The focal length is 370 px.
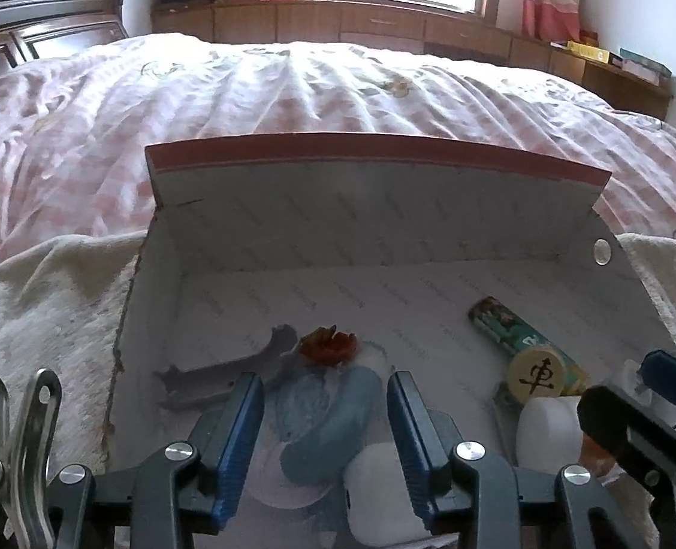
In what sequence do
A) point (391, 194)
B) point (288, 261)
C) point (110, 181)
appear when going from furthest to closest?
point (110, 181)
point (288, 261)
point (391, 194)

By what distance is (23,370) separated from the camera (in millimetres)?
151

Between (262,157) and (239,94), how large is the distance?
0.314 metres

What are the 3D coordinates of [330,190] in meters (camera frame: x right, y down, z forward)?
(-0.004, -0.044, 0.188)

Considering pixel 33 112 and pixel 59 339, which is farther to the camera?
pixel 33 112

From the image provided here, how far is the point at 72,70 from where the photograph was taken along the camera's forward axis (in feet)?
1.569

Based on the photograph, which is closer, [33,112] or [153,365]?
[153,365]

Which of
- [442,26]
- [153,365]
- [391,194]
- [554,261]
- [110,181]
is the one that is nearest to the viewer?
[153,365]

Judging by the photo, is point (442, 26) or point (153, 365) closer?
point (153, 365)

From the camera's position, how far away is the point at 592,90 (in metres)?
1.692

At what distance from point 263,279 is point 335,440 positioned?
0.119 meters

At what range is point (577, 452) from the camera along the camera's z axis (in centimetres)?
11.5

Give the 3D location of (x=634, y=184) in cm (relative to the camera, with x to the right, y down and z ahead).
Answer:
(37.6, -11.7, 34.4)

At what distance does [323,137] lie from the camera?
166 millimetres

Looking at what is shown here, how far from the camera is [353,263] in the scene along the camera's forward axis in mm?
231

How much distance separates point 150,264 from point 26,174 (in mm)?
364

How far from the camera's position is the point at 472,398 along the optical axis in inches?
6.91

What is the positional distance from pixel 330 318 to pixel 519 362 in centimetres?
10.5

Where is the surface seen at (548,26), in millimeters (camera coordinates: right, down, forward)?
(1536, -1815, 1894)

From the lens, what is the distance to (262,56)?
0.544m

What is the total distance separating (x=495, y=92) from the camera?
0.463 meters

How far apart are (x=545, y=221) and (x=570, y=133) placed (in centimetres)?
32.4

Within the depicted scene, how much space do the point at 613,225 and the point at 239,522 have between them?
40.0cm
